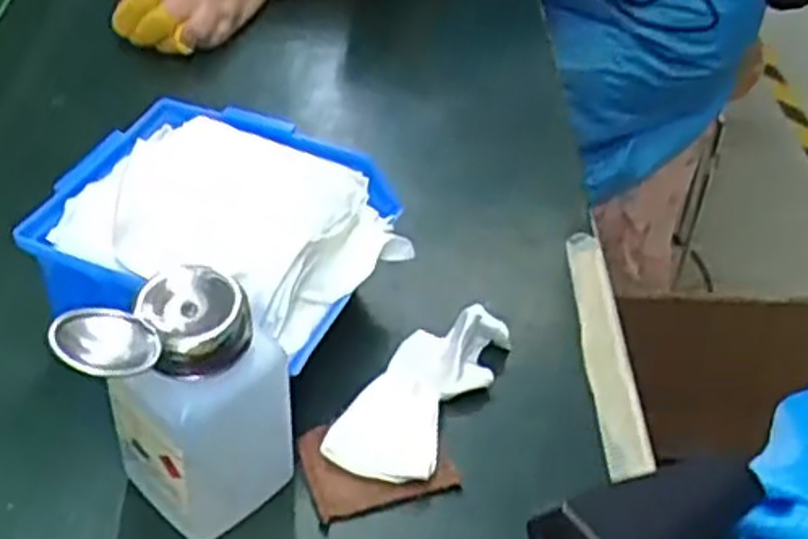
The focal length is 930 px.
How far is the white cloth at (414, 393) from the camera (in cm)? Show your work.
Edge pixels: (494, 316), (355, 476)
Physical size ≈ 9.2 cm
Size in the image = sqrt((494 - 355)^2 + (476 - 316)^2) = 212 px
Depth = focal length * physical size / size in the image = 930 * 9.2 / 212 = 40.4 cm
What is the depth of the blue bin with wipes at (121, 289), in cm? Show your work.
Edge pixels: (17, 223), (344, 304)
Physical size ≈ 15.6 cm
Size in the image = sqrt((344 - 17)^2 + (304 - 223)^2) = 337 px
Depth = focal length * physical size / size in the image = 930 * 15.6 / 337 = 43.1 cm
